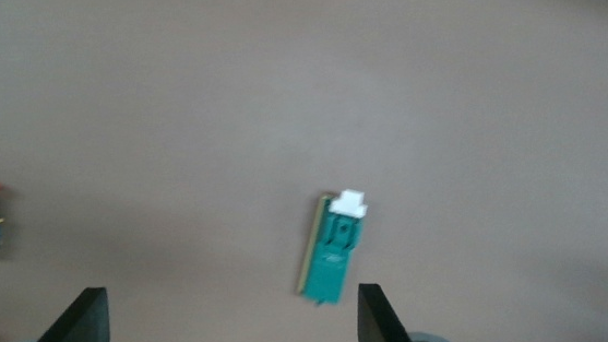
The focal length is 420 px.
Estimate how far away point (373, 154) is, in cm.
53.0
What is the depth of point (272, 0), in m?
0.52
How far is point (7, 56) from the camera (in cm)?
47.9
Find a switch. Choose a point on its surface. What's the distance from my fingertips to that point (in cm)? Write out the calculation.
Where the fingertips would meet: pixel (235, 294), depth ≈ 16.4 cm
Switch: pixel (333, 246), depth ≈ 48.6 cm
Forward = object depth - fingertip depth = 48.6 - 16.4 = 32.2 cm
Right of the fingertips ≈ 9.2 cm
Down from the fingertips ≈ 6.6 cm
Distance = √(forward² + right² + down²) = √(32.2² + 9.2² + 6.6²) = 34.1 cm
